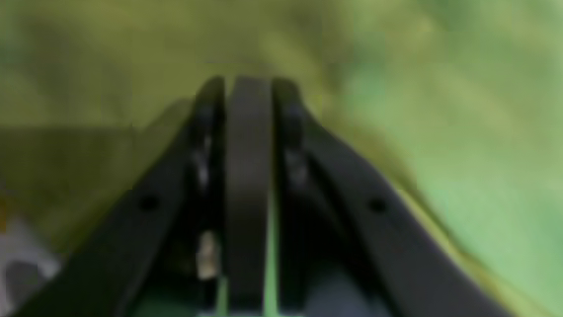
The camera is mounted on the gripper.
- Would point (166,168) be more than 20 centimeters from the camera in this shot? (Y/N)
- N.
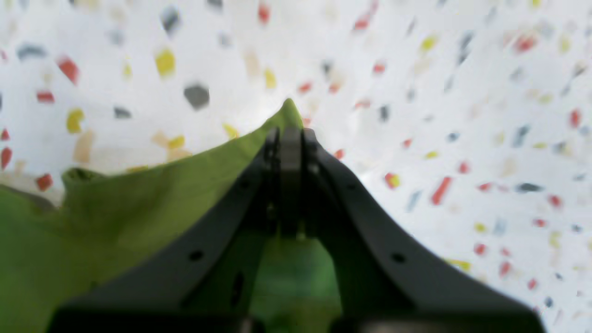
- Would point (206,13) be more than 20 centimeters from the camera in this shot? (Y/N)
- N.
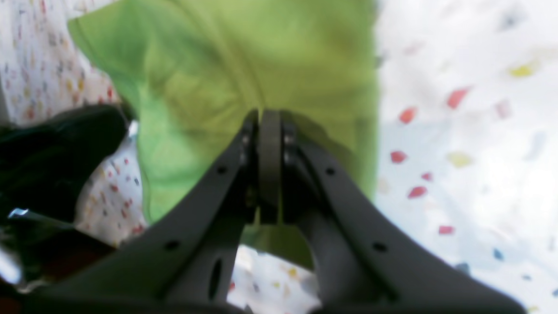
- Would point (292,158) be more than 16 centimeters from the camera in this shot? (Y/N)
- N.
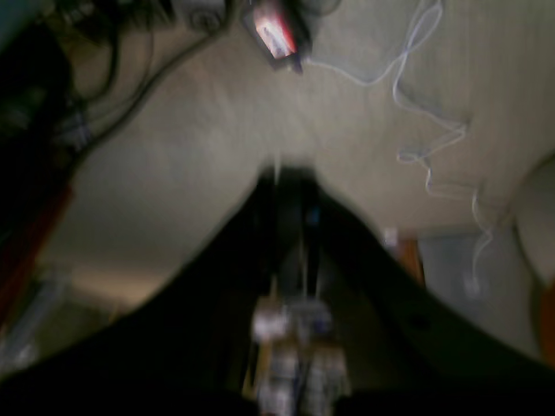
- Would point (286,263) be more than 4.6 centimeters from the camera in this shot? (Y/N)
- Y.
